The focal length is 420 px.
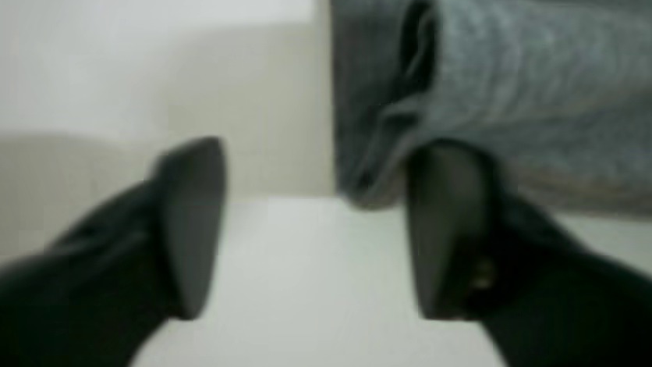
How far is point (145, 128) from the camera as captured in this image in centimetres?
16.7

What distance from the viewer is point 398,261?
0.164 metres

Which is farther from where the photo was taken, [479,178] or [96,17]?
[96,17]

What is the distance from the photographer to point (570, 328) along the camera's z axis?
67 millimetres

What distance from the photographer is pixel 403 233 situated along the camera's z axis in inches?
6.38

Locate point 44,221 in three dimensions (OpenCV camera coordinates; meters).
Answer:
(-0.117, 0.016, 0.175)

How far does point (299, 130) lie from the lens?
6.36 inches

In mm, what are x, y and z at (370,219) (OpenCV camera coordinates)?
(17, 14, 163)

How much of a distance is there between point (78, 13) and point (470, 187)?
0.534 feet

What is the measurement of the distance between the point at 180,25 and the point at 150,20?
1.2 centimetres

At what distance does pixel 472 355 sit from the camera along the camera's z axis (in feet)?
0.541

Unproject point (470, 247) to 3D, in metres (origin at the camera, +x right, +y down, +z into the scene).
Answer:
(0.026, 0.012, 0.077)

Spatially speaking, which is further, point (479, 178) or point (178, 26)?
point (178, 26)

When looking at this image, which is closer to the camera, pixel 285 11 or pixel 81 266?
pixel 81 266

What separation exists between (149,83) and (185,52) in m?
0.019

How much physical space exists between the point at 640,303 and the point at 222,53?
147 mm

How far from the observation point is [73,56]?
0.166 m

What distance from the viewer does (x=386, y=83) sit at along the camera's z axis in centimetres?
13.6

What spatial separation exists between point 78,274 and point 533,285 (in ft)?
0.247

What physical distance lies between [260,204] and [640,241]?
14.0 cm

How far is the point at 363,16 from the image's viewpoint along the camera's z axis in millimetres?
135
